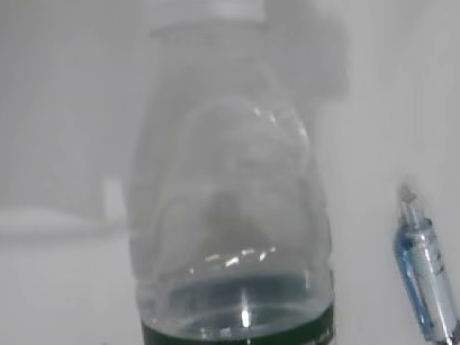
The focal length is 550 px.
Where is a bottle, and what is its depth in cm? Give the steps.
Pixel: (231, 227)
Edge pixels: (134, 267), (329, 255)
Span in pixels = √((329 − 134)² + (267 − 255)²) = 195 px
True span ≈ 7.0 cm
Distance = focal length × true span / span in pixels = 550 × 7.0 / 195 = 19.7 cm
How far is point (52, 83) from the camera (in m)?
0.168
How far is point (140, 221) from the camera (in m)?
0.184
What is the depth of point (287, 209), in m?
0.194
